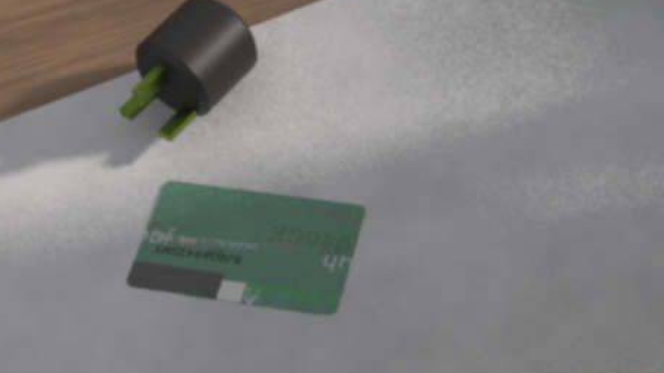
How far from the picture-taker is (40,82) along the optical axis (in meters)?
0.68

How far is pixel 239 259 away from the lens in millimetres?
604

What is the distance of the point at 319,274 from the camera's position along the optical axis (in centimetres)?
59.5

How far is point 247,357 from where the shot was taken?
1.889ft

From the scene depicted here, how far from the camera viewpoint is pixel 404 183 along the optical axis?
2.034ft

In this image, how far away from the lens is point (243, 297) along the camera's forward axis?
0.59m

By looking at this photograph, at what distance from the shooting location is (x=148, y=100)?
0.63 meters

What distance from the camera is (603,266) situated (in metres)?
0.58

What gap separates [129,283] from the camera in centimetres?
60.2
